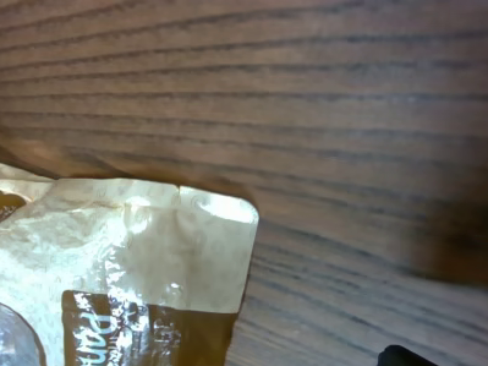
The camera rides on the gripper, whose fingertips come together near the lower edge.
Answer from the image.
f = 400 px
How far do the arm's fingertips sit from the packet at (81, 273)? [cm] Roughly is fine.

6 cm

